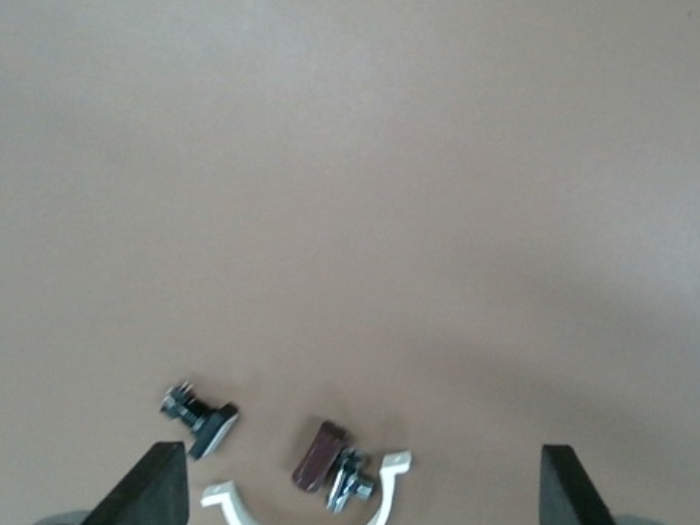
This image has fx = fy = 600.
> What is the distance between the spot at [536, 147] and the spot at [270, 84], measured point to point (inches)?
9.3 in.
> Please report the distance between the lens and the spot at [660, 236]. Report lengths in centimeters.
50.5 cm.
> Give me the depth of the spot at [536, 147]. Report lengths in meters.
0.504 m.
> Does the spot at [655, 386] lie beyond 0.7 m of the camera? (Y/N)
N.
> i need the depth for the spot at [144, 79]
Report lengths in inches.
20.9 in.
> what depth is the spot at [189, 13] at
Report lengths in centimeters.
51.7 cm.
